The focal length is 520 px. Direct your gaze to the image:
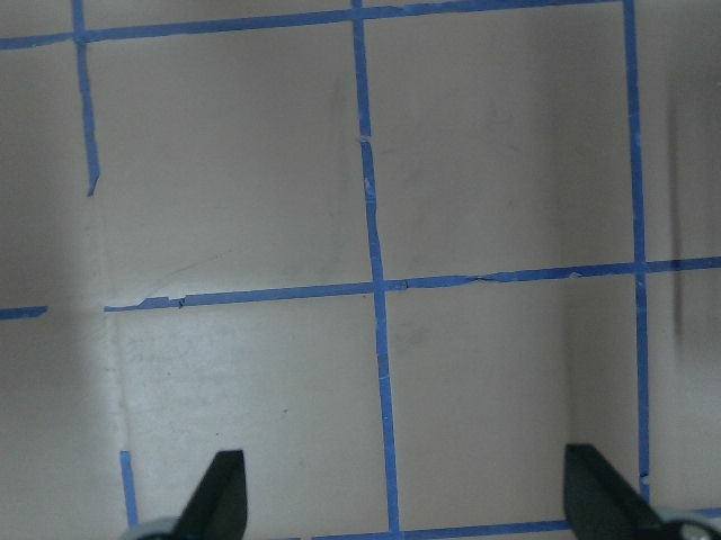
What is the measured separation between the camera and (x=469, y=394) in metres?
0.479

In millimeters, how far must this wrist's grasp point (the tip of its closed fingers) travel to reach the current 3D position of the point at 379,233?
319

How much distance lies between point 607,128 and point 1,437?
61.9cm

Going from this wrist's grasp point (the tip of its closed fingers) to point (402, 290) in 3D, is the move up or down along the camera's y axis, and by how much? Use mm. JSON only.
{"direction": "up", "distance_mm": 38}

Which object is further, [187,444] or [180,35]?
[187,444]

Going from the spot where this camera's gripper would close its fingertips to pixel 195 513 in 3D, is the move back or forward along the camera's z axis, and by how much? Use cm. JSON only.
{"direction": "back", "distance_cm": 4.7}

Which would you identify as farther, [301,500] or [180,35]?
[301,500]

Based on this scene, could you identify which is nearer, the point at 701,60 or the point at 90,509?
the point at 701,60

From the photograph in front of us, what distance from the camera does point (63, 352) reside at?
0.473 m

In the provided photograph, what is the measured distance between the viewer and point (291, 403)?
0.479 meters

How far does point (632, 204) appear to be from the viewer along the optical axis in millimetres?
464

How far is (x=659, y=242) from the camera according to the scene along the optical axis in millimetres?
467

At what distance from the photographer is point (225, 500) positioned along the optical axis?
124 mm

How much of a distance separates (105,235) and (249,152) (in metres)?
0.149

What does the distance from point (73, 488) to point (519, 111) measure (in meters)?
0.535

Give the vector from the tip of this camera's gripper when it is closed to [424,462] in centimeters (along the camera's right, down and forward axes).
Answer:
(4.2, 12.3, 32.5)

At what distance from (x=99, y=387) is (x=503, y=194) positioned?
40.6 cm

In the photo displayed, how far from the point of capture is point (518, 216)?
1.524 ft

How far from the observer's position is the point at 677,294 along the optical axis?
0.471 m

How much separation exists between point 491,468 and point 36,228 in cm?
46.8

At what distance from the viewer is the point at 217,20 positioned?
0.449 m

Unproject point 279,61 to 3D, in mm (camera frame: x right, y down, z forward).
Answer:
(-76, -179, 452)

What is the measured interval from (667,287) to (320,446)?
0.348m

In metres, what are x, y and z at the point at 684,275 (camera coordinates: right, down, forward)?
(0.287, 0.008, 0.470)

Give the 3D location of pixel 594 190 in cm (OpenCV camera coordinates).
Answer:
(20.2, -6.8, 46.3)
